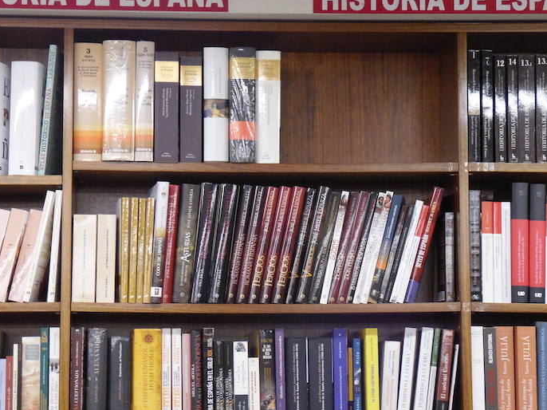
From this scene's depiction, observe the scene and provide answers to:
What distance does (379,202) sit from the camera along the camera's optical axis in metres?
2.38

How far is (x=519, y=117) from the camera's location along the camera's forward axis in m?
2.40

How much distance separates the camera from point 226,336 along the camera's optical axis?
253 centimetres

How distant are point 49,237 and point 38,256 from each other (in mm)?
65

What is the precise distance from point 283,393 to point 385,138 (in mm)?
851

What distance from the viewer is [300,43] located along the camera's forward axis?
2513mm

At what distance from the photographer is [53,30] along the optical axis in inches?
93.8

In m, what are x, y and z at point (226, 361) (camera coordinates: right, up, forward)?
(-0.13, -0.42, 2.28)

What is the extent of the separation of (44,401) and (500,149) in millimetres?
1420

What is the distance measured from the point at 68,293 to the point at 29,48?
79 centimetres

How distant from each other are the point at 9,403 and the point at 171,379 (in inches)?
16.9

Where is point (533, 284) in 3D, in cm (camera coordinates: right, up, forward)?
(72, -22, 234)

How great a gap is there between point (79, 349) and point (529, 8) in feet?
5.05

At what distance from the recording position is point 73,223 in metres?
2.30

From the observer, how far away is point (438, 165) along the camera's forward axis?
7.74 feet

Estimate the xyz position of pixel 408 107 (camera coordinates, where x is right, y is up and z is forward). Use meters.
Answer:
(0.42, 0.30, 2.63)

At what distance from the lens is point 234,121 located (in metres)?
2.32

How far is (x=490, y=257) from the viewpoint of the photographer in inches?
92.5
